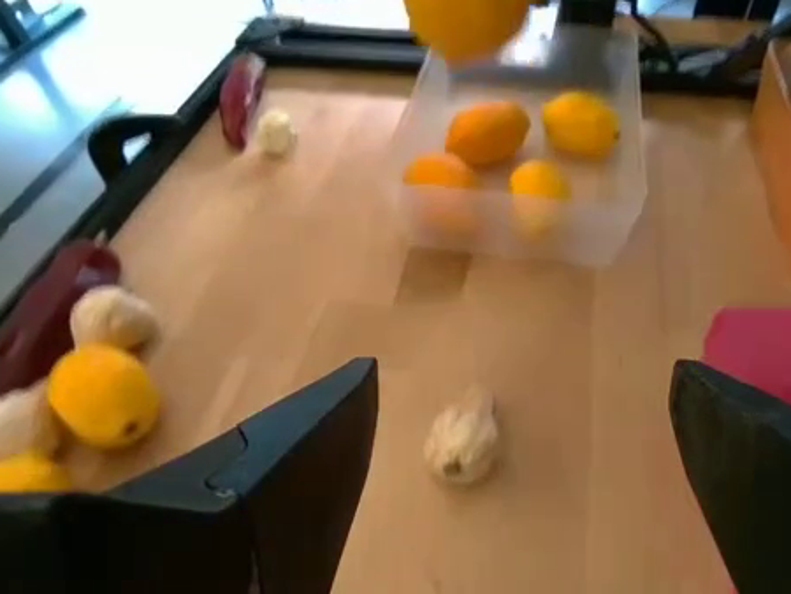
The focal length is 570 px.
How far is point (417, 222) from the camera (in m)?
0.422
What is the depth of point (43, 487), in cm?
28.4
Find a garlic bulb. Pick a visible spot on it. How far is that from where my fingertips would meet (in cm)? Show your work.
Where the fingertips would meet: at (530, 383), depth: about 11.0 cm
Garlic bulb: at (463, 440), depth: about 29.8 cm
Forward = object depth - fingertip depth = 29.8 - 11.0 = 18.8 cm
Right of the fingertips: about -1.8 cm
Down from the fingertips: about 6.3 cm
Total distance = sqrt(forward^2 + right^2 + down^2) = sqrt(18.8^2 + (-1.8)^2 + 6.3^2) = 19.9 cm
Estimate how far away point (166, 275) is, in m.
0.425
